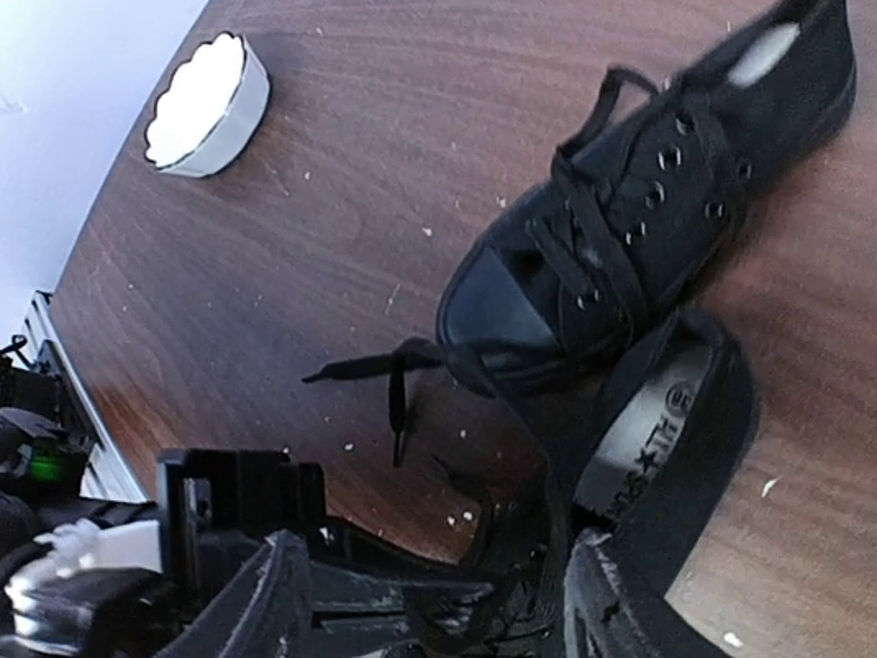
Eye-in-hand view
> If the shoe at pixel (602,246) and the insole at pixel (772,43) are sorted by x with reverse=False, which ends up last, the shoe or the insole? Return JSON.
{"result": "the insole"}
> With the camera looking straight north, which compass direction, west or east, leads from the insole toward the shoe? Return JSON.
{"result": "west"}
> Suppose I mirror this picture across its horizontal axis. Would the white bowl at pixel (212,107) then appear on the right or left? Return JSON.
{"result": "left"}
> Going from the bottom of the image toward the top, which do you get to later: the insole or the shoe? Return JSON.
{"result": "the insole"}
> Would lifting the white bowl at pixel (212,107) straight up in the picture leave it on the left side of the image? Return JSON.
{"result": "yes"}
